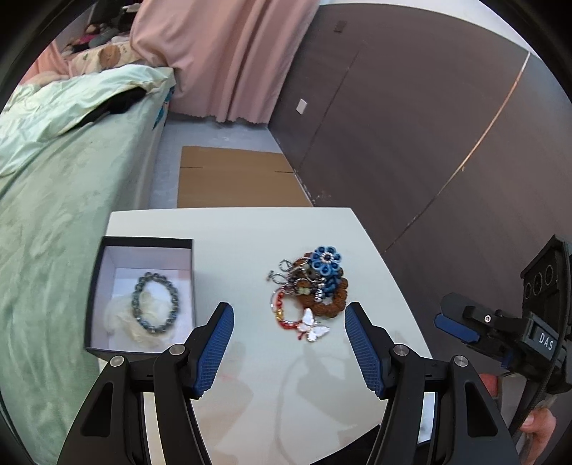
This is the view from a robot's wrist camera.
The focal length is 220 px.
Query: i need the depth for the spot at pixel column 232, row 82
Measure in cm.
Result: The spot at pixel column 232, row 82 sits about 112.9 cm away.
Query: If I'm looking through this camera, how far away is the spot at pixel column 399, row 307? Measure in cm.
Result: I'd estimate 32.1 cm.
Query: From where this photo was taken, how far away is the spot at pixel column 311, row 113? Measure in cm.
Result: Somewhere near 109.9 cm.
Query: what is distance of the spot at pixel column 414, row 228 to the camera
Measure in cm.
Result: Around 64.9 cm.
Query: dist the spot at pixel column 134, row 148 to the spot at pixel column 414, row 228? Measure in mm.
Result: I'd say 847 mm.
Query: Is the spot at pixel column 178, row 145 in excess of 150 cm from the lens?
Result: no
